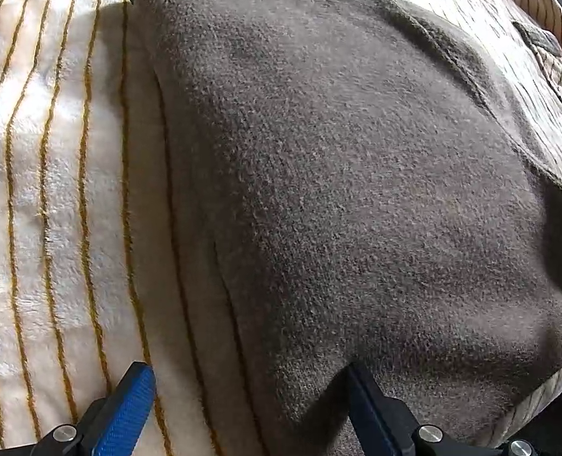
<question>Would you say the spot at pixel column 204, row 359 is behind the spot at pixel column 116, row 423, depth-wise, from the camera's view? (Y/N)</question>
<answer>Y</answer>
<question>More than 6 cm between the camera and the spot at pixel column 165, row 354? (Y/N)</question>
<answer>Y</answer>
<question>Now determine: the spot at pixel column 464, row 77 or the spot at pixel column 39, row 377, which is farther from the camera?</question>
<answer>The spot at pixel column 464, row 77</answer>
